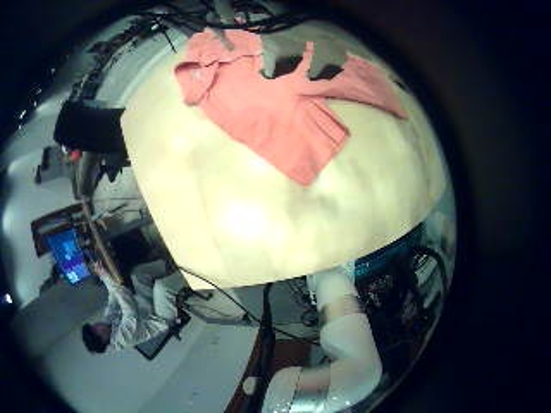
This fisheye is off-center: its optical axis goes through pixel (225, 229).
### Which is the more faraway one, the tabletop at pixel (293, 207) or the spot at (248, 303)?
spot at (248, 303)

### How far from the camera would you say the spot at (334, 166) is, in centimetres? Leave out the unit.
16.9

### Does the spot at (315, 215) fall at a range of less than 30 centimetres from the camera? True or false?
True

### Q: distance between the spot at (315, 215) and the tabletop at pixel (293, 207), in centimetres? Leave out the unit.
4.7

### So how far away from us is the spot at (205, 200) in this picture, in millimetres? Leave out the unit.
292

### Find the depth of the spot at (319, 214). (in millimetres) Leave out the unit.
209

